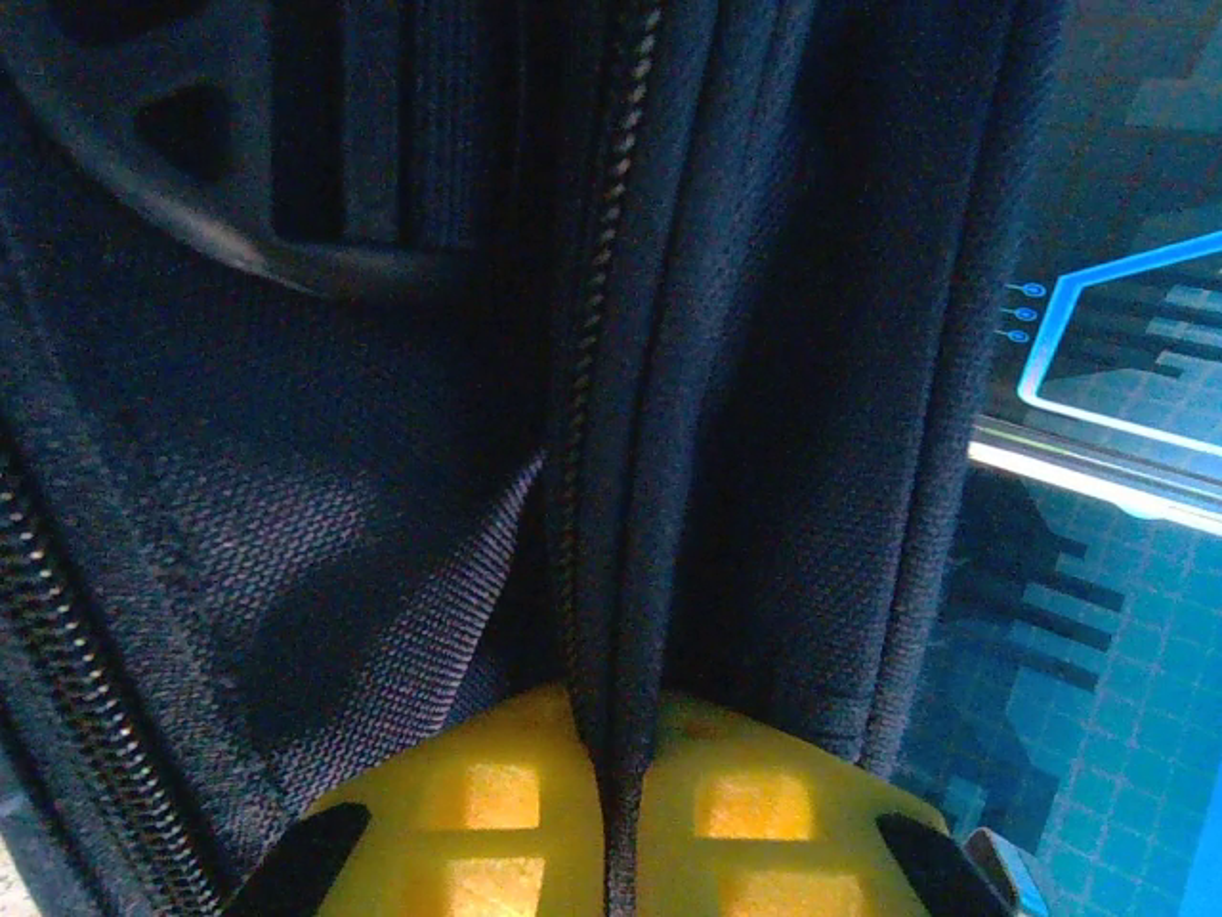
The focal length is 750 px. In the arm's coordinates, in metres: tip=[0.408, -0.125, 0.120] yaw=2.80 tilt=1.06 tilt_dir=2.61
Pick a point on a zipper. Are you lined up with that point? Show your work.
Zipper: at (48, 616)
Spot straight below the gripper: (486, 661)
Gap right in the picture ≈ -0.035 m
Gap up in the picture ≈ 0.034 m
Picture right, in the arm's axes = (cos(yaw), sin(yaw)) = (cos(2.80), sin(2.80)) = (-0.942, 0.335)
Picture up, in the arm's axes = (-sin(yaw), cos(yaw)) = (-0.335, -0.942)
Move = gap right · picture right + gap up · picture up = -0.035 · (-0.942, 0.335) + 0.034 · (-0.335, -0.942) = (0.022, -0.044) m
Target = tip + move = (0.408, -0.125) + (0.022, -0.044) = (0.430, -0.169) m
Distance to move = √(0.022² + (-0.044)²) = 0.049 m
Lined up (within 0.02 m)? 0.049 ≥ 0.02, so no
